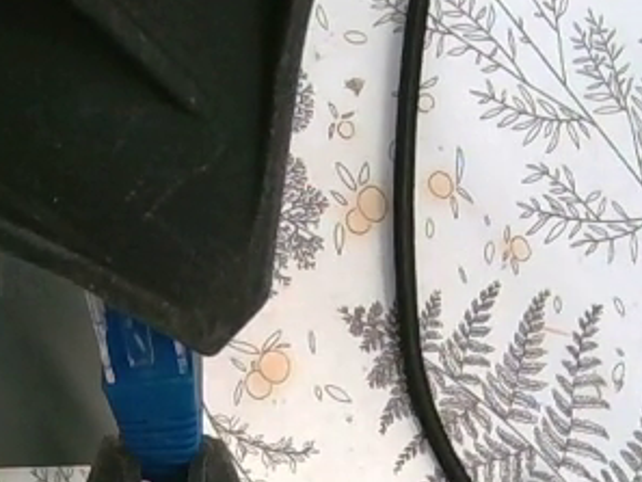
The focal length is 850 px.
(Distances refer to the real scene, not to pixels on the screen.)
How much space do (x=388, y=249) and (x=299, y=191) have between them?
0.034 metres

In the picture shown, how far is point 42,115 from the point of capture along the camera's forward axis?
79mm

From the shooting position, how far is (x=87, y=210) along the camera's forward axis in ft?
0.287

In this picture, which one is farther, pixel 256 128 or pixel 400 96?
pixel 400 96

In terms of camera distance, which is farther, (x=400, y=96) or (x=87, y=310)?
(x=400, y=96)

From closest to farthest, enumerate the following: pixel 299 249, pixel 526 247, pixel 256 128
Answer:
pixel 256 128, pixel 299 249, pixel 526 247

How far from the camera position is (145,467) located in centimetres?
12.4

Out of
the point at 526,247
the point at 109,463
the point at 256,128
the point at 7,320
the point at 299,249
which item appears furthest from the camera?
the point at 526,247

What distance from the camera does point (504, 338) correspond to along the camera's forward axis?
0.284m

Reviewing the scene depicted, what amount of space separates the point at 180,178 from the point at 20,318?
13.5 centimetres

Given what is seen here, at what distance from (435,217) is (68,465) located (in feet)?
0.458

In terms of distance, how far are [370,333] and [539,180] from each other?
3.04 inches

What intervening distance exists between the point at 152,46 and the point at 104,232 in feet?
0.069

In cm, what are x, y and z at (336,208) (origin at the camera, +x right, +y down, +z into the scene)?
(0.4, -1.0, 27.1)

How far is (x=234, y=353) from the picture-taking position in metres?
0.254

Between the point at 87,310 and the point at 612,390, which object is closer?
the point at 87,310

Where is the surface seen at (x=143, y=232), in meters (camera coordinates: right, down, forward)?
(-0.020, -0.001, 0.094)

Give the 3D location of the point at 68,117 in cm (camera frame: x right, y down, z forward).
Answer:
(-2.4, -1.2, 8.1)

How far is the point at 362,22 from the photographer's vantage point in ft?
0.926

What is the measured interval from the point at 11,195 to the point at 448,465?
0.212 m

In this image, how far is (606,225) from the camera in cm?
30.2

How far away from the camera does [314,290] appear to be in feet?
0.868

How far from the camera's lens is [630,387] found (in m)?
0.297
